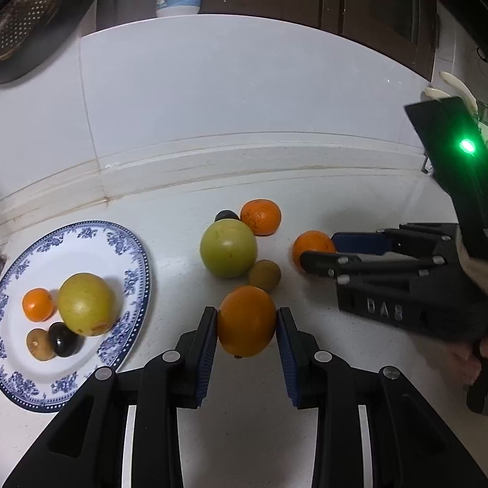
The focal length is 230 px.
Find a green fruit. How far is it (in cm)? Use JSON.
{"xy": [229, 246], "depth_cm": 17.9}
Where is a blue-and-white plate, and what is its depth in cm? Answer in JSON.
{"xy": [106, 249], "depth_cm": 20.9}
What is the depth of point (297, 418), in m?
0.121
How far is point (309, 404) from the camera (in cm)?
6.5
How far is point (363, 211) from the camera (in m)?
0.291
